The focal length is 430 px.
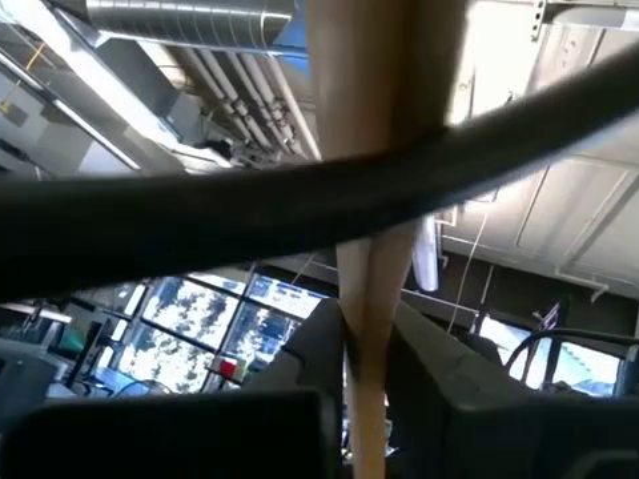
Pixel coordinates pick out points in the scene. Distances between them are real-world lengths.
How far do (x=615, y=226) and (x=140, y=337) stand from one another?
477.4 cm

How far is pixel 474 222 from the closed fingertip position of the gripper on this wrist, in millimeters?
4308

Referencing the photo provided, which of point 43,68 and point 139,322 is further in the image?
point 139,322

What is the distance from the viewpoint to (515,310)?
430.5cm

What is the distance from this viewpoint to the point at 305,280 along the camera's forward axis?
16.668ft

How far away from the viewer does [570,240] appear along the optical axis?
3.787 meters

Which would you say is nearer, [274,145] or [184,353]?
[274,145]

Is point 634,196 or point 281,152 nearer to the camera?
point 634,196

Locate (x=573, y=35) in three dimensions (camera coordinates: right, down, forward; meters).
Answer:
(1.329, -1.071, 2.215)

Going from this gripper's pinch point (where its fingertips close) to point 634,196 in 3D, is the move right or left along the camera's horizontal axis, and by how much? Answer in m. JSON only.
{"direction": "right", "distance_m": 2.282}

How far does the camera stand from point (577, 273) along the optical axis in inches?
163.52

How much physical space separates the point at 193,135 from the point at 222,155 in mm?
340

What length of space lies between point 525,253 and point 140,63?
3.895m

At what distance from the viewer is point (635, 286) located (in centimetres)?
392.7

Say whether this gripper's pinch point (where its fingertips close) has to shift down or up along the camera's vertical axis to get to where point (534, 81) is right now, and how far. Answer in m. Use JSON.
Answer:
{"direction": "up", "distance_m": 0.968}

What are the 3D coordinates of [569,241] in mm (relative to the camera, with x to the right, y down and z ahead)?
(2253, 18, 3814)

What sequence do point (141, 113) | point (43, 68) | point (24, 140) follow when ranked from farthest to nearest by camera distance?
point (24, 140) > point (43, 68) > point (141, 113)

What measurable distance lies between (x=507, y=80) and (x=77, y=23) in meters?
2.844

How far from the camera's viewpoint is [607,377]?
3.723 m

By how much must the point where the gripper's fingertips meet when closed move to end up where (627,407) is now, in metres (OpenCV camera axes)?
(0.013, -0.006, -0.074)

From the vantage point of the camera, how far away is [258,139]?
4.059m

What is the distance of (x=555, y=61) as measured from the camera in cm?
238.6

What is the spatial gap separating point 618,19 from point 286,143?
108.81 inches

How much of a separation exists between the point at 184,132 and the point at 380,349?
4.041 meters

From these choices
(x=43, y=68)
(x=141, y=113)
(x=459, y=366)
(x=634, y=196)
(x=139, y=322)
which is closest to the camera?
(x=459, y=366)

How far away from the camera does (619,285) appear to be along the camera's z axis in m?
4.016

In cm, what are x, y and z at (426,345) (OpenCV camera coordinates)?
(2.0, 1.9, 7.8)
